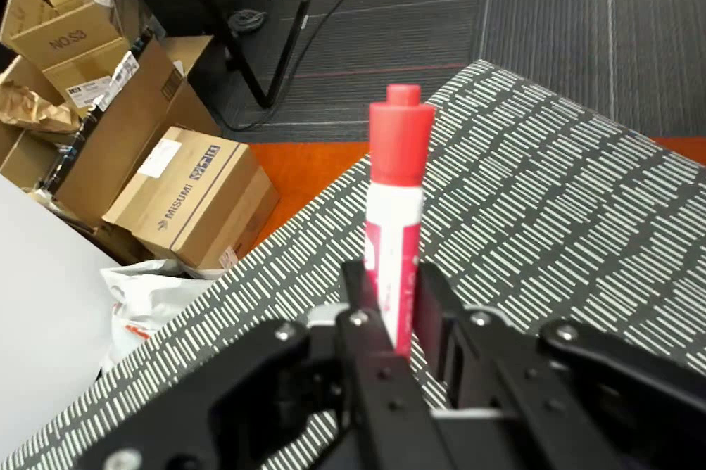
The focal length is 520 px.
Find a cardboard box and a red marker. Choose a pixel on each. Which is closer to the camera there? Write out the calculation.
Cardboard box: at (194, 196), depth ≈ 108.2 cm
Red marker: at (400, 117), depth ≈ 14.5 cm
Compare the depths: 14.5 < 108.2
Closer: red marker
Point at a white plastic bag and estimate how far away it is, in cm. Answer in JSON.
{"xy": [153, 295], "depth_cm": 92.6}
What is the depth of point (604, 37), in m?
1.177
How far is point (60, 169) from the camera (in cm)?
103.4
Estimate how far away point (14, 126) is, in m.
1.298
